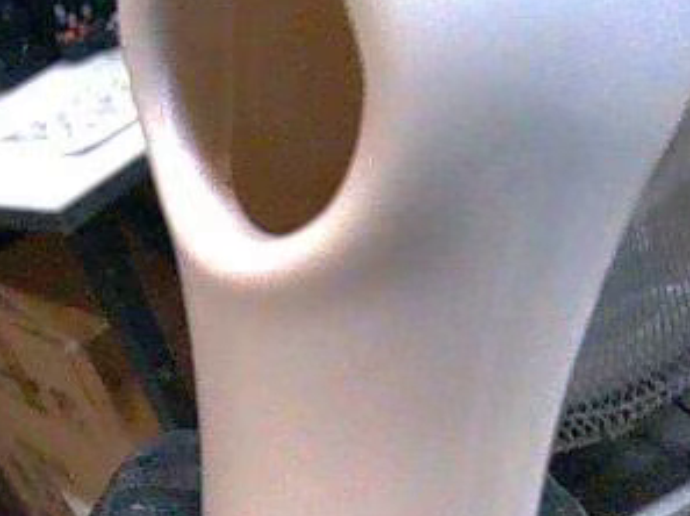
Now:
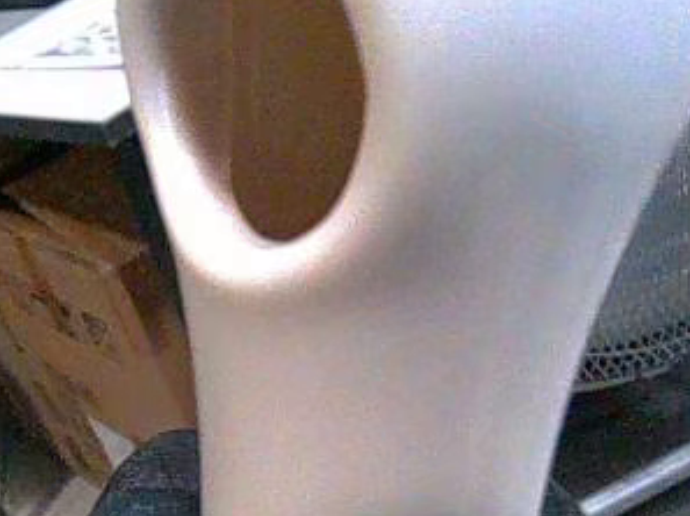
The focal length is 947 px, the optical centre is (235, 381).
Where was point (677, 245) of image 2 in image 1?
[637, 302]
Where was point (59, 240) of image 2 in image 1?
[25, 318]
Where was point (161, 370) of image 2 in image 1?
[132, 444]
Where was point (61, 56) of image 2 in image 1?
[20, 142]
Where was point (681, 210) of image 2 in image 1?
[641, 267]
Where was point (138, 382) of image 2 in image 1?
[109, 456]
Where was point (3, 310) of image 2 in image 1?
out of view
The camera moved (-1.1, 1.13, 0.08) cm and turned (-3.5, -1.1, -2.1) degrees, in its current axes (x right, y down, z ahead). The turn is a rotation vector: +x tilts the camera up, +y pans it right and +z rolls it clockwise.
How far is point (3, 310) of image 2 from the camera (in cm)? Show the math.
Match in image 1: out of view, so can't triangulate
Depth by eye ~ 116.3 cm
